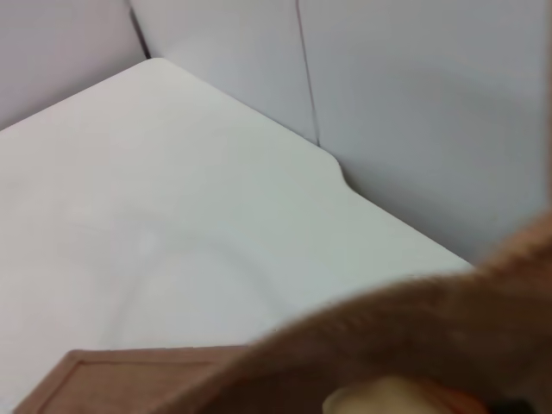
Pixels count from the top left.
Tell me the distance from the viewpoint to the spot at pixel (265, 214). Roughly is fine. Don't use digits. Forty-nine centimetres.
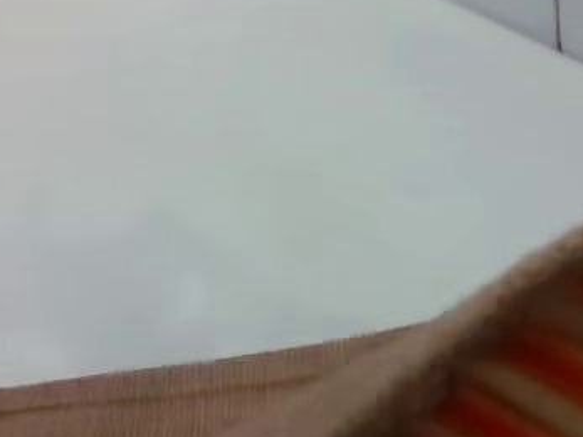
Tell me the distance from the viewpoint to the spot at pixel (69, 331). Roughly is fine. Don't use digits. Forty-five centimetres.
